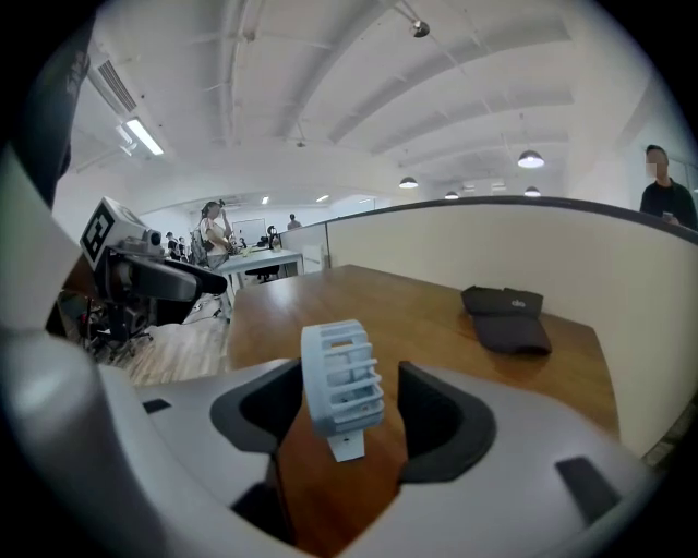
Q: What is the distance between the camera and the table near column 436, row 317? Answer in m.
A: around 0.33 metres
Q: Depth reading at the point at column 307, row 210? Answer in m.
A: around 4.98 metres
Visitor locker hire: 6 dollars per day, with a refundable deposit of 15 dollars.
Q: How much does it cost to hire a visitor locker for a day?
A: Hiring a visitor locker costs 6 dollars per day.
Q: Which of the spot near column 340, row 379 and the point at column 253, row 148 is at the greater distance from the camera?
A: the point at column 253, row 148
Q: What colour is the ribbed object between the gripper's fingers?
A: Pale blue
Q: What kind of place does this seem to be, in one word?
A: Office
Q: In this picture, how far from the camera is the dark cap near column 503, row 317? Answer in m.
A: around 0.22 metres
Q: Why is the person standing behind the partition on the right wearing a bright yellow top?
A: Their top is black, not yellow.
